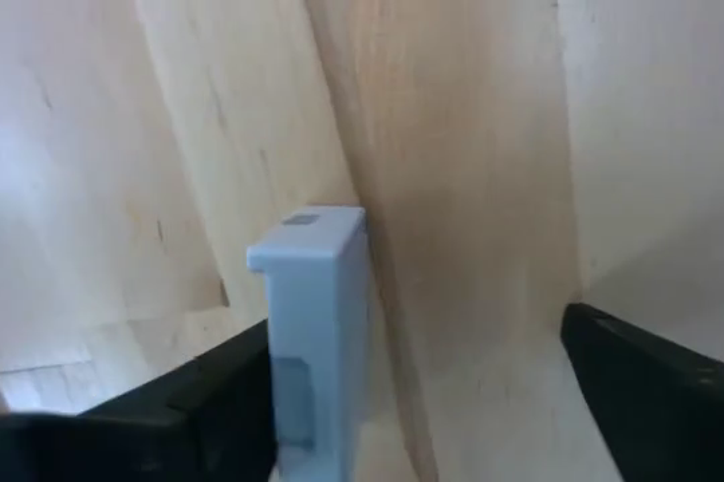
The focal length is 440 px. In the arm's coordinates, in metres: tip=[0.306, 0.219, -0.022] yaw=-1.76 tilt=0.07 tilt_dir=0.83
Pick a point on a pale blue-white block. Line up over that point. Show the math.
Pale blue-white block: at (309, 340)
Going straight down, the gripper lands at: (440, 320)
Error right in the picture ≈ -0.023 m
Error up in the picture ≈ 0.017 m (measured parallel to the ground, though from here the point appears below the landing spot)
Picture right, in the arm's axes = (cos(yaw), sin(yaw)) = (cos(-1.76), sin(-1.76)) = (-0.188, -0.982)
Picture up, in the arm's axes = (-sin(yaw), cos(yaw)) = (0.982, -0.188)
Move = error right * picture right + error up * picture up = -0.023 * (-0.188, -0.982) + 0.017 * (0.982, -0.188) = (0.021, 0.019) m
Target = tip + move = (0.306, 0.219) + (0.021, 0.019) = (0.327, 0.238) m
Length of the move = sqrt(0.021^2 + 0.019^2) = 0.028 m
Lined up to begin with (within 0.02 m)? 0.028 >= 0.02, so no
